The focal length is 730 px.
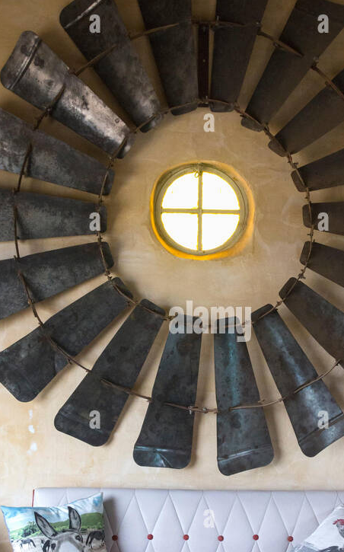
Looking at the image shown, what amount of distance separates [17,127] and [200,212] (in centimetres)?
103

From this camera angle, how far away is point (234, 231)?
4.01 meters

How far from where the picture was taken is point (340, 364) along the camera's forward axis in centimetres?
386

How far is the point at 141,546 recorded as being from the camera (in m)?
3.59

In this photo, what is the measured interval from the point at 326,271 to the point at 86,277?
1265mm

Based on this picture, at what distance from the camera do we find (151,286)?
3952 millimetres

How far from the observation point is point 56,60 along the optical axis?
387cm

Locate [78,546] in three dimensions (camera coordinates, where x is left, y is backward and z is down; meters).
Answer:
(0.44, -3.36, 1.27)

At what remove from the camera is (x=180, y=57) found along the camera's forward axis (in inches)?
152

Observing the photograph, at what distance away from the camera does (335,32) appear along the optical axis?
3908 millimetres

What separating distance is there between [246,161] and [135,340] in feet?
3.68

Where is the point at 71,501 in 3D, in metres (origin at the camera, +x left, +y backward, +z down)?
(0.51, -3.64, 1.14)

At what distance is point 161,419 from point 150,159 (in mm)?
1377

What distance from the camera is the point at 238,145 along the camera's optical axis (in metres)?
3.99

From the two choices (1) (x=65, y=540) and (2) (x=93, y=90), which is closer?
(1) (x=65, y=540)

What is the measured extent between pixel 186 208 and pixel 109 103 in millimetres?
673

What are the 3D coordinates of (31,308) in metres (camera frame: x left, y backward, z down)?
(0.74, -3.92, 0.18)

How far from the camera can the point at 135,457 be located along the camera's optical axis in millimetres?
3800

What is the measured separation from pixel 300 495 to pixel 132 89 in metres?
2.26
